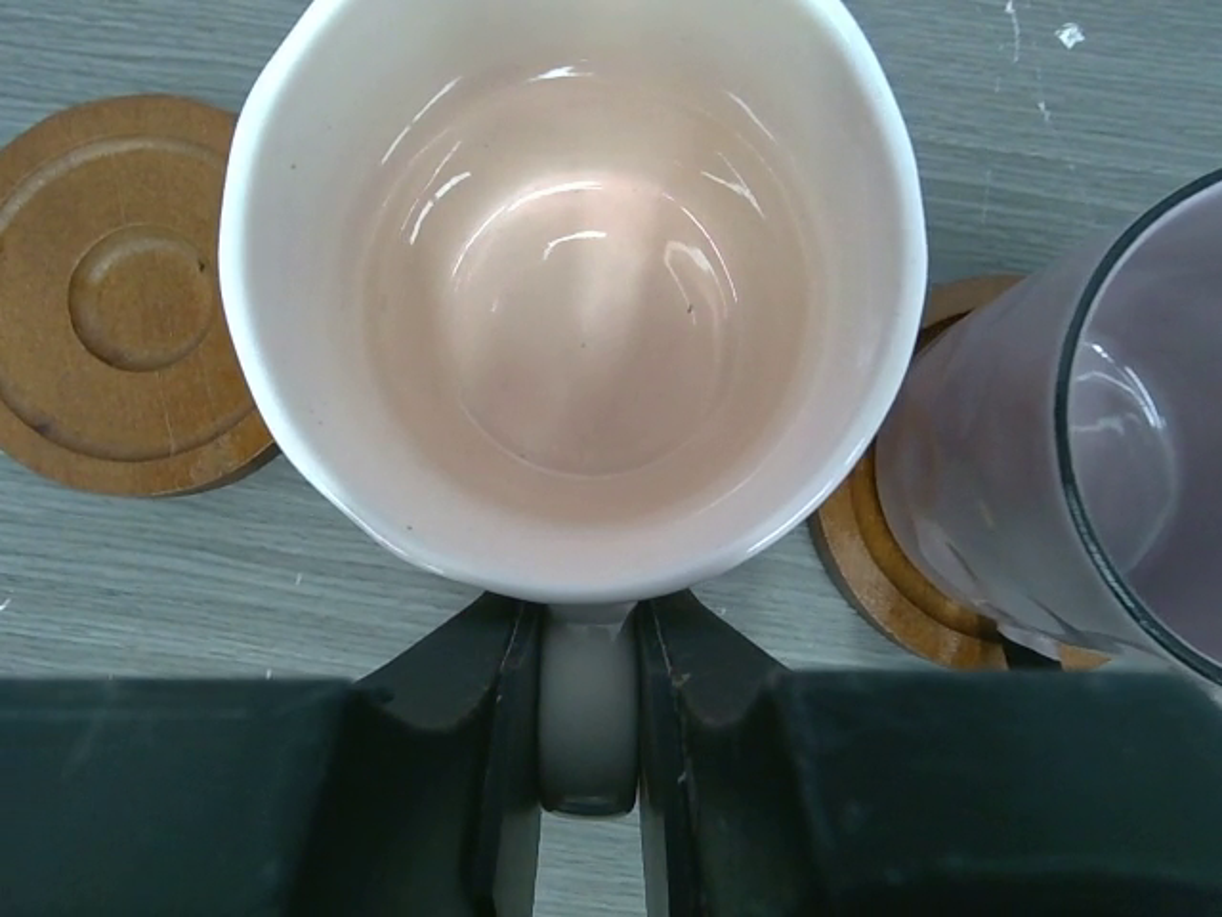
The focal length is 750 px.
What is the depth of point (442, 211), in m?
0.12
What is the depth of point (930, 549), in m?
0.17
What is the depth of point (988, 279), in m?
0.20
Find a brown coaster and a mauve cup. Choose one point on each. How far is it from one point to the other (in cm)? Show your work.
Brown coaster: pixel (125, 400), depth ~ 19.9 cm
Mauve cup: pixel (1051, 440), depth ~ 11.6 cm
Gap in the image plane ~ 19.8 cm
Depth gap = 19.9 - 11.6 = 8.3 cm
Straight-line distance = sqrt(gap in the image plane**2 + depth gap**2) = sqrt(19.8**2 + 8.3**2) = 21.5 cm
